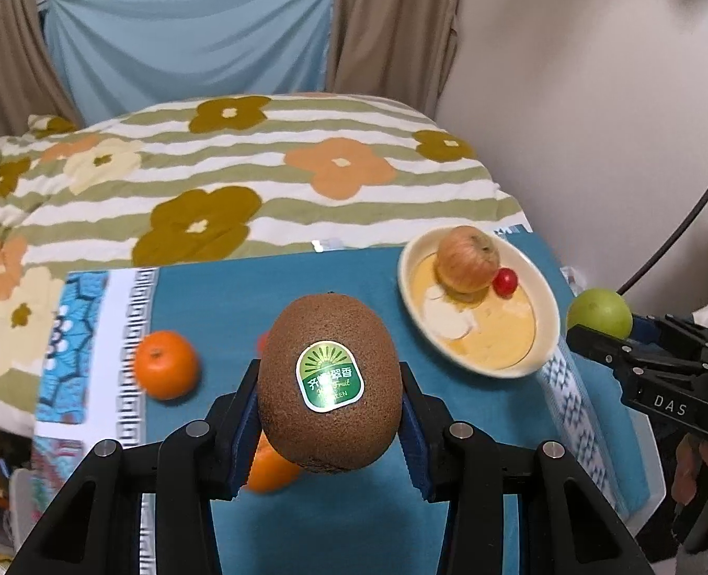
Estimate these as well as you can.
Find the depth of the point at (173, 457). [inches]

Somewhere near 2.4 in.

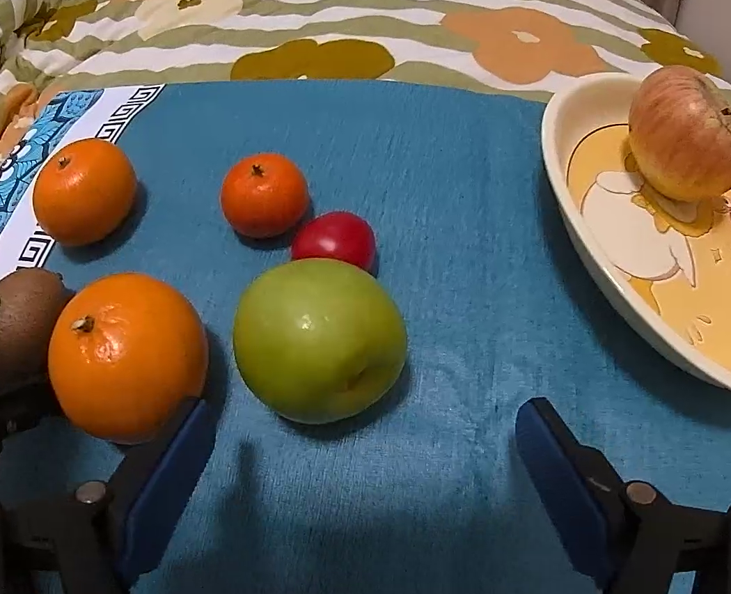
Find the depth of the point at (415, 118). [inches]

Somewhere near 8.9 in.

